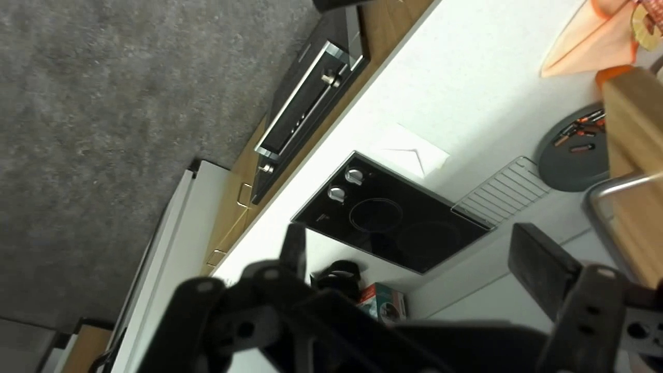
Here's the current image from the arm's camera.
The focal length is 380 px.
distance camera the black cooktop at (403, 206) 1020 mm.
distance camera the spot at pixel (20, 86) 1839 mm.
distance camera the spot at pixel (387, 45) 833 mm.
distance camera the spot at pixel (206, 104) 1902 mm.
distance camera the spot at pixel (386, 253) 1179 mm.
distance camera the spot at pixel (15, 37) 1666 mm.
